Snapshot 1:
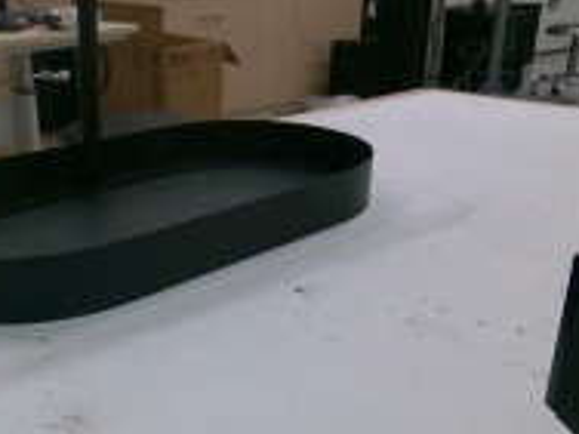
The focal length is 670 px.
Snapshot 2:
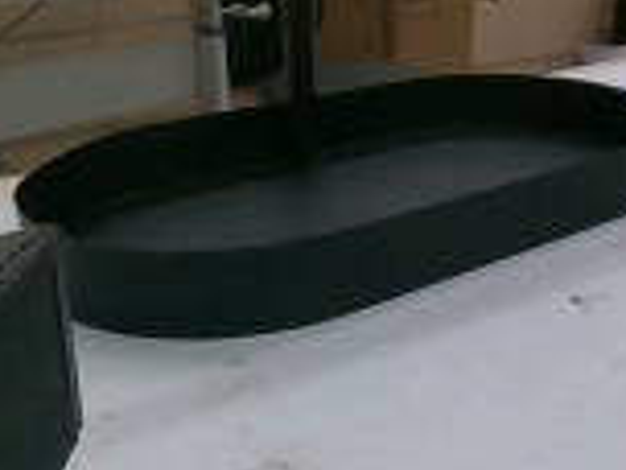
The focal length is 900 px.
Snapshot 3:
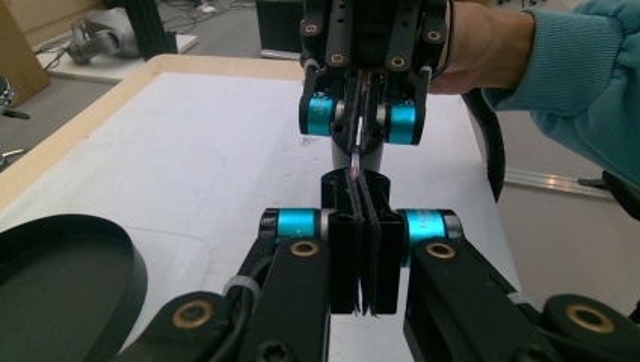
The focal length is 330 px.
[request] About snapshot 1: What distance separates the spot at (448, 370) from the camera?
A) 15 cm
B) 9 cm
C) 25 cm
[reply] C
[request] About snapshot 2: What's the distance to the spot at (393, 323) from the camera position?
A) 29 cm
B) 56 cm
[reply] A
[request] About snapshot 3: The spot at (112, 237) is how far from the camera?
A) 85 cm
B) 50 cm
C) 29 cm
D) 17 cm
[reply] C
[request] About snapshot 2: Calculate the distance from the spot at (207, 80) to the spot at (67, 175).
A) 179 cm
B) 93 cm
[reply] A
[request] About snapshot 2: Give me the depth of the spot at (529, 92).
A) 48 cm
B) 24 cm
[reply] A
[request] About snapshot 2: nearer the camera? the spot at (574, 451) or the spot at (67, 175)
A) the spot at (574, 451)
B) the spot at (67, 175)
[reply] A
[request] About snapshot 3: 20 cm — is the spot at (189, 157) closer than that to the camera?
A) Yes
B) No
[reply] B
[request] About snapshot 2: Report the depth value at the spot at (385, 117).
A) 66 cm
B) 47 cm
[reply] B
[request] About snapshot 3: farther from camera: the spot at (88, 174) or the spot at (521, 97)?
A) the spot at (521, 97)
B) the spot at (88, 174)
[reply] B
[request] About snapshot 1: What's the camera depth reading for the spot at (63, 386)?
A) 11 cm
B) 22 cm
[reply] B
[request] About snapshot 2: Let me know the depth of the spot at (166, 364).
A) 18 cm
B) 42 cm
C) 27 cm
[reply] C
